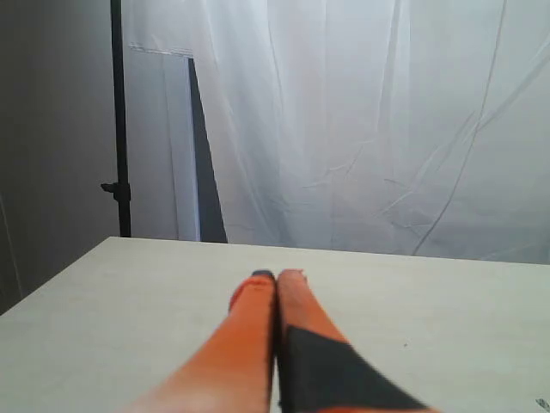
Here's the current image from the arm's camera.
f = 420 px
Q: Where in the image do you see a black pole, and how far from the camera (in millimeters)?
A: (117, 120), 802 millimetres
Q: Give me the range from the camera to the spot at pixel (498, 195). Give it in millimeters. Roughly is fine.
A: 800
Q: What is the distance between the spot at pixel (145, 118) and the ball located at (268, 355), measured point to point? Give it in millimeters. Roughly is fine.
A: not found
